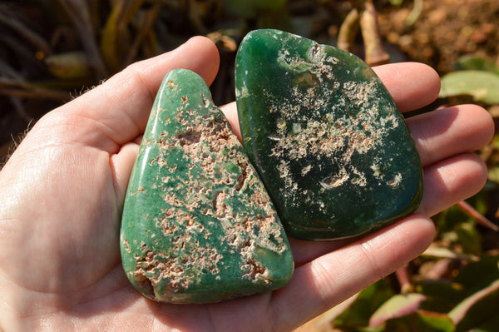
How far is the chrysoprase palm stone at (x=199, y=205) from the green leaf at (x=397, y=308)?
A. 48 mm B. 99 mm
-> B. 99 mm
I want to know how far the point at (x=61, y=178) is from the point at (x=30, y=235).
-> 24 mm
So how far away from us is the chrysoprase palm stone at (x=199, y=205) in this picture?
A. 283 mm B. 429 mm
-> A. 283 mm
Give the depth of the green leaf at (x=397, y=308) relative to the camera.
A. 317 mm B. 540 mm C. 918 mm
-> A. 317 mm
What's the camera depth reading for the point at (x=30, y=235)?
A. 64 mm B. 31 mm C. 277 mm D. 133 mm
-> C. 277 mm
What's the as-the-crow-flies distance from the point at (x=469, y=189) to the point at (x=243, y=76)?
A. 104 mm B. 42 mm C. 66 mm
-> A. 104 mm
